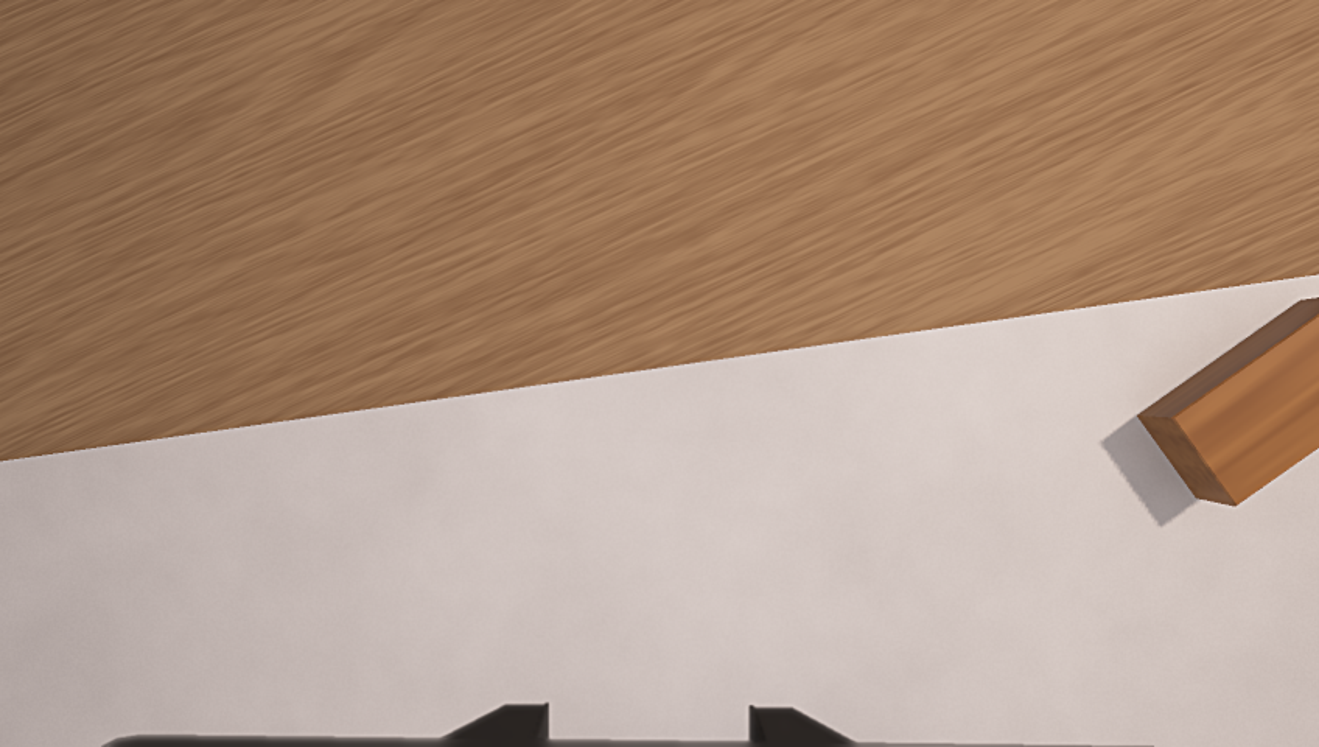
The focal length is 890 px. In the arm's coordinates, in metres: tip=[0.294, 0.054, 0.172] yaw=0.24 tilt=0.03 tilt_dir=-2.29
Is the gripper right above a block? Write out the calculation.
Block: pixel (1245, 411)
Where the gripper would land: (660, 572)
Error right in the picture ≈ 0.164 m
Error up in the picture ≈ 0.052 m
Picture right, in the arm's axes = (cos(yaw), sin(yaw)) = (cos(0.24), sin(0.24)) = (0.971, 0.238)
Picture up, in the arm's axes = (-sin(yaw), cos(yaw)) = (-0.238, 0.971)
Move = error right × picture right + error up × picture up = 0.164 × (0.971, 0.238) + 0.052 × (-0.238, 0.971) = (0.147, 0.090) m
Goal = tip + move = (0.294, 0.054) + (0.147, 0.090) = (0.441, 0.144) m
Length of the move = √(0.147² + 0.090²) = 0.172 m
Lined up (within 0.02 m)? 0.172 ≥ 0.02, so no
